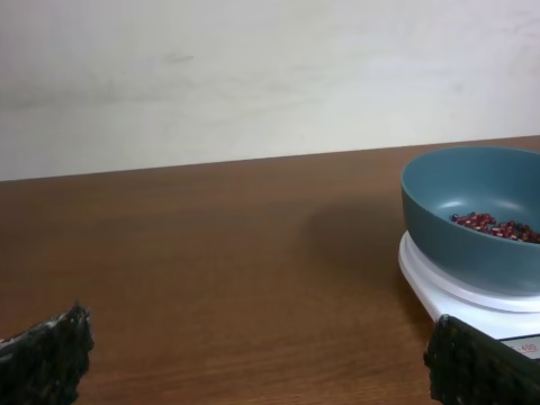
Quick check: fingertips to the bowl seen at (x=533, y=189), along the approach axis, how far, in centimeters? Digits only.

24.9

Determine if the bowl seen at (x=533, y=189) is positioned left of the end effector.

no

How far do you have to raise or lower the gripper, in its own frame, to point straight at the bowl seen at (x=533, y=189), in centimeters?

6.9 down

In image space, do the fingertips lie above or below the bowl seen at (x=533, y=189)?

below

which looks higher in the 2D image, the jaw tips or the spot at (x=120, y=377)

the jaw tips

